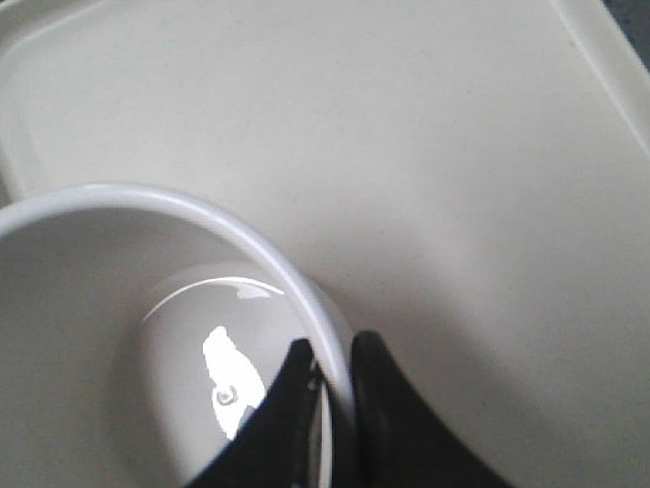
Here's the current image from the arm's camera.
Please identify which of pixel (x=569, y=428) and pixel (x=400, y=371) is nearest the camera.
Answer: pixel (x=400, y=371)
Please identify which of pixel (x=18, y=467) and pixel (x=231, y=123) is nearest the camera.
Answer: pixel (x=18, y=467)
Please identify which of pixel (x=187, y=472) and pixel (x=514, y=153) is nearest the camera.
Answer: pixel (x=187, y=472)
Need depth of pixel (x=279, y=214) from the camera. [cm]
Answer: around 20.9 cm
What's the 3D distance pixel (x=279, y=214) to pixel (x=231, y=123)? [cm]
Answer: around 3.8 cm
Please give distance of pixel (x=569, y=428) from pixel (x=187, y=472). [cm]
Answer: around 11.3 cm
